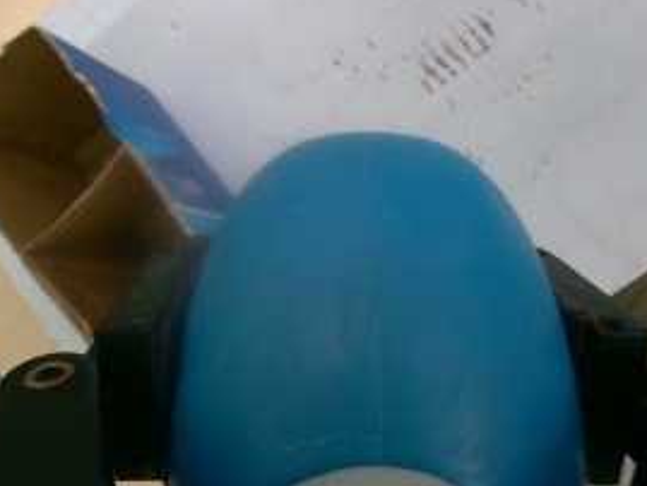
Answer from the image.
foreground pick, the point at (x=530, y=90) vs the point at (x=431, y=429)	the point at (x=431, y=429)
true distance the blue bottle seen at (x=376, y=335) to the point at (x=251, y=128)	16 inches
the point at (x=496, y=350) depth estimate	3 inches
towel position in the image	not in frame
